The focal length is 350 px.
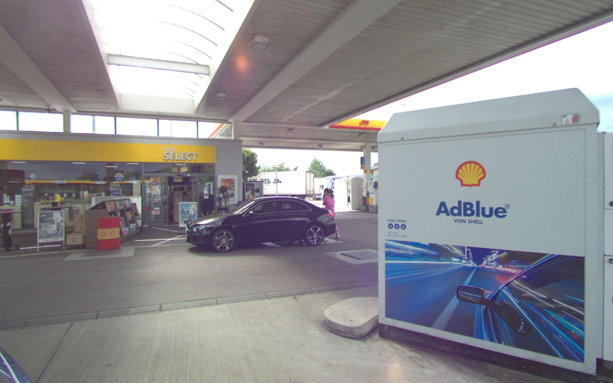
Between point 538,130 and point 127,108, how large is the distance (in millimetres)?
15303

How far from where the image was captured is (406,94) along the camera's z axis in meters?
3.60

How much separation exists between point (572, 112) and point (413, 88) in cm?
125

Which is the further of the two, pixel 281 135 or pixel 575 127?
pixel 281 135

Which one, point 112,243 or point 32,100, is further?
point 32,100

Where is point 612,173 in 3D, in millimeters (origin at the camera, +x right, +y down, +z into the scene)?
(2266, -133, 2754)

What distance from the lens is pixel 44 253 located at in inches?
367

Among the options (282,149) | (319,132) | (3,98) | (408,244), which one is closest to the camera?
(408,244)

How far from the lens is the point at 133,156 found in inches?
598

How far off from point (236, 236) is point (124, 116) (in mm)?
9558

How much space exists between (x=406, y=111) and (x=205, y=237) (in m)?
6.99

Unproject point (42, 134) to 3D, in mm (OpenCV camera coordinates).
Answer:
(-10737, -2253, 13820)

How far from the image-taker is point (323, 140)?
2454 cm

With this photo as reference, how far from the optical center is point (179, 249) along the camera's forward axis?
10235 millimetres

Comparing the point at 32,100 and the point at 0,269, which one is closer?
the point at 0,269

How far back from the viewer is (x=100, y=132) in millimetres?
14999

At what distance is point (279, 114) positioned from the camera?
16198 millimetres

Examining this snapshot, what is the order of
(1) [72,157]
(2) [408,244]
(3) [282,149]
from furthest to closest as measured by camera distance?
(3) [282,149], (1) [72,157], (2) [408,244]

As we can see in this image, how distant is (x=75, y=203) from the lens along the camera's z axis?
47.4 ft

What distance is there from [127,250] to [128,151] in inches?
273

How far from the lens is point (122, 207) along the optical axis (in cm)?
1170

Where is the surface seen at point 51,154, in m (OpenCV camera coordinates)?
(-10.43, -1.47, 13.93)

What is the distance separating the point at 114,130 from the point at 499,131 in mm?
15989
